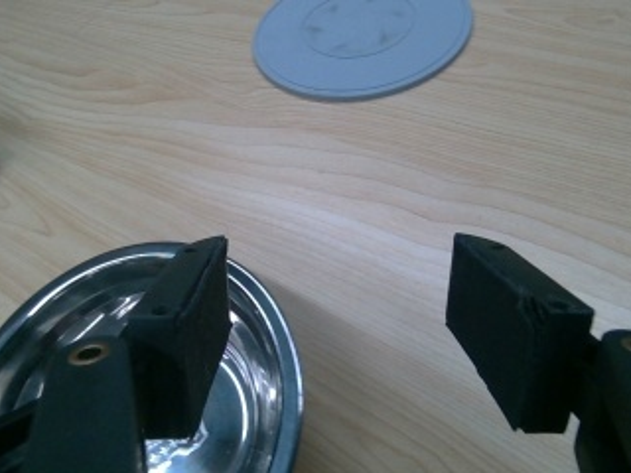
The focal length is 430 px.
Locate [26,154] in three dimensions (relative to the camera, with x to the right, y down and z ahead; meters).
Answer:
(-0.211, -0.060, 0.305)

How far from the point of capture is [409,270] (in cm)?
21.1

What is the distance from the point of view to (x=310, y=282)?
0.216 meters

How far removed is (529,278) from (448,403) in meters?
0.116

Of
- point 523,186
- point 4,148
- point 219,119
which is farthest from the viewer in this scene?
point 4,148

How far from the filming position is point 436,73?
0.281 metres

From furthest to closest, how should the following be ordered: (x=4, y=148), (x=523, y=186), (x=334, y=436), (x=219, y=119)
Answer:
(x=4, y=148) > (x=219, y=119) > (x=523, y=186) > (x=334, y=436)

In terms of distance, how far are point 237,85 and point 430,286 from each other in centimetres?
20.1

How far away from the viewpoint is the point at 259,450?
0.569ft

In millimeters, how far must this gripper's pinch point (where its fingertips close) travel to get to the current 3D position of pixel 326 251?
111

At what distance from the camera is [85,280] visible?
0.182m

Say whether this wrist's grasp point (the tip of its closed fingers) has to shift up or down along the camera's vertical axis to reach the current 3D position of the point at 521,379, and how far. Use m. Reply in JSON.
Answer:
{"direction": "down", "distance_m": 0.018}

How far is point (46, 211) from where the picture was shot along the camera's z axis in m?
0.271

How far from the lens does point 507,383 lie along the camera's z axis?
8.0cm

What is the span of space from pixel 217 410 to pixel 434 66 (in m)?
0.242

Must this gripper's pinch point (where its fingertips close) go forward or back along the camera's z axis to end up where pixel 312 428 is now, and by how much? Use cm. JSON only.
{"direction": "forward", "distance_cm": 6.7}

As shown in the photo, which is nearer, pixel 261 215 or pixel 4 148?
pixel 261 215

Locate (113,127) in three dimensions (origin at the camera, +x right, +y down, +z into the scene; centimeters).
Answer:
(-14.7, -7.9, 30.6)

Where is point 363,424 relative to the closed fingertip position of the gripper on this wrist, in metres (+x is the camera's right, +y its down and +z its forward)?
(0.014, 0.072, 0.065)

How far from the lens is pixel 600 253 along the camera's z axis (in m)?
0.201

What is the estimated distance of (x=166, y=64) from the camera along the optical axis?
0.337m

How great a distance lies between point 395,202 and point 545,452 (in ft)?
0.427

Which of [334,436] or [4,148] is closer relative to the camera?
[334,436]

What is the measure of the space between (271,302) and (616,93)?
0.235 metres

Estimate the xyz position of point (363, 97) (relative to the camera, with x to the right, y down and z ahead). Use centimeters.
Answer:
(3.1, -9.0, 27.7)

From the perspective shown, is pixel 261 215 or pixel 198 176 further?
pixel 198 176

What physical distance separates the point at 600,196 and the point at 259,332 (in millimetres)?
181
